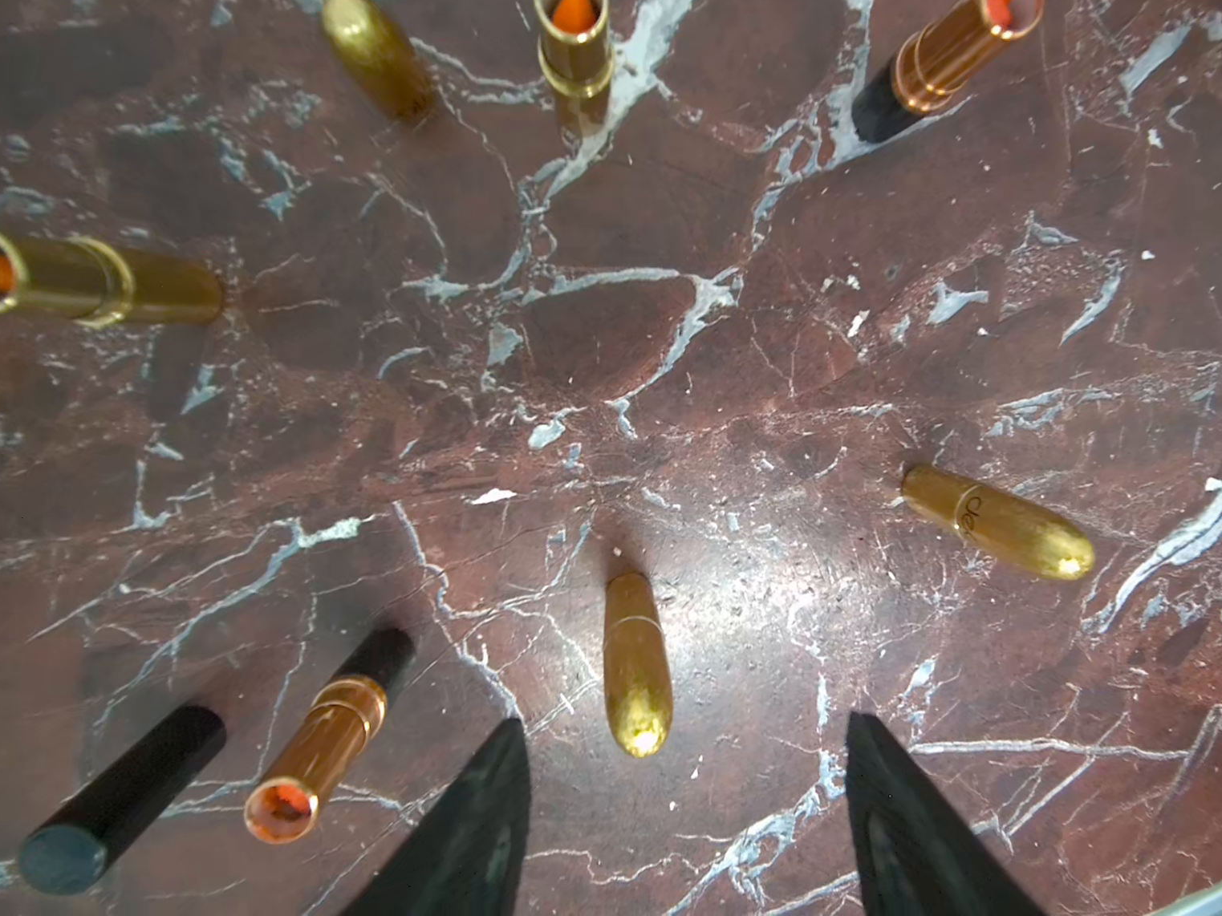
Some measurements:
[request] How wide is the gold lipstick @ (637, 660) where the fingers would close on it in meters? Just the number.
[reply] 0.018
